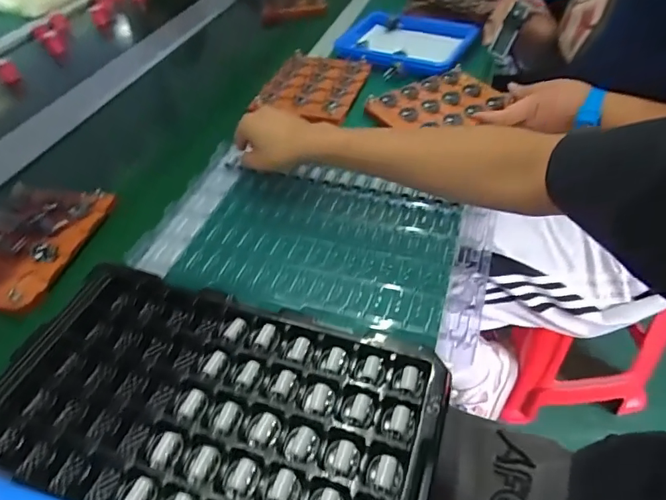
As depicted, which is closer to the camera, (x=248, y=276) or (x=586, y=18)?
(x=248, y=276)

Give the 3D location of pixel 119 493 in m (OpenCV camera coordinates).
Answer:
(-0.155, 0.176, 0.342)

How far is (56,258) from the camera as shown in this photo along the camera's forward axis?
53.9cm

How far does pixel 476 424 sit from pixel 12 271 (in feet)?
1.769

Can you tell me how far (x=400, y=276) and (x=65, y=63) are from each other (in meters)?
1.027

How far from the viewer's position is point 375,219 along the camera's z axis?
545 mm

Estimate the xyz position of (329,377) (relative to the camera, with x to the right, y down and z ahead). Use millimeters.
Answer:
(-3, 105, 392)

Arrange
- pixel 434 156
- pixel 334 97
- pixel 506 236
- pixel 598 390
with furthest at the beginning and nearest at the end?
pixel 598 390 > pixel 334 97 > pixel 506 236 > pixel 434 156

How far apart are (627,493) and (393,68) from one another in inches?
25.45

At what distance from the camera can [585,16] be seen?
26.62 inches

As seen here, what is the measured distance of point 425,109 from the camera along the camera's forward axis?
696 millimetres

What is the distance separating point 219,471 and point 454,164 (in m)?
0.327

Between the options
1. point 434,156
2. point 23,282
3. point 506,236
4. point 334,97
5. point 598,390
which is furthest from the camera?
point 598,390

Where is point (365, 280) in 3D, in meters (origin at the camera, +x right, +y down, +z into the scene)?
(0.032, 0.031, 0.477)

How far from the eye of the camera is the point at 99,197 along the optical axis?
601 mm

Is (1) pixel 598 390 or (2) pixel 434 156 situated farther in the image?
(1) pixel 598 390

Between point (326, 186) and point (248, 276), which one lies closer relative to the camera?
point (248, 276)

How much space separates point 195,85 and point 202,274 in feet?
4.201

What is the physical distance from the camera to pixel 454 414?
0.531 metres

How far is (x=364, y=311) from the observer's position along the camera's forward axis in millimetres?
453

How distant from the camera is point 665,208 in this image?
0.296 meters

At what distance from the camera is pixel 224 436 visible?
36.7 cm

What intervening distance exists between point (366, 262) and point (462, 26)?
57.1 cm
